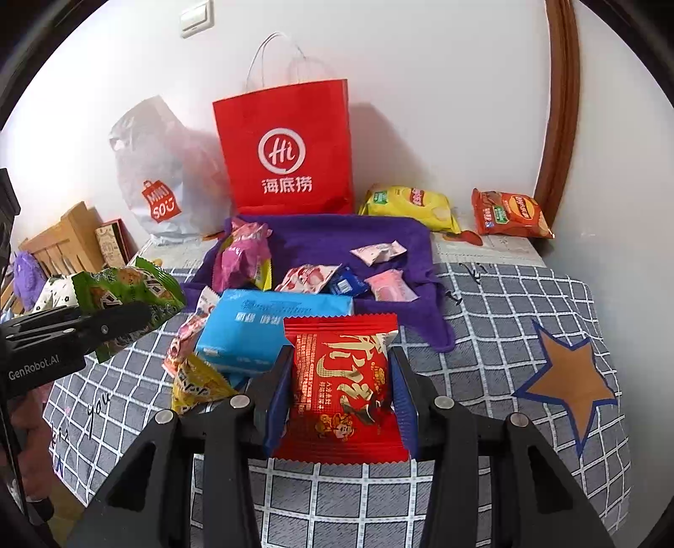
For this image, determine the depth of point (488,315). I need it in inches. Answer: 12.1 inches
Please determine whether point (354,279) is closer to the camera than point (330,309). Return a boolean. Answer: False
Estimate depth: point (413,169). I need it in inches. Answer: 19.9 inches
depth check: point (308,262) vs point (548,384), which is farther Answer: Point (308,262)
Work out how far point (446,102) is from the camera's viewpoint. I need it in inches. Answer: 15.6 inches
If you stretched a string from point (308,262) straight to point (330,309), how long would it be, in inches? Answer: 6.3 inches
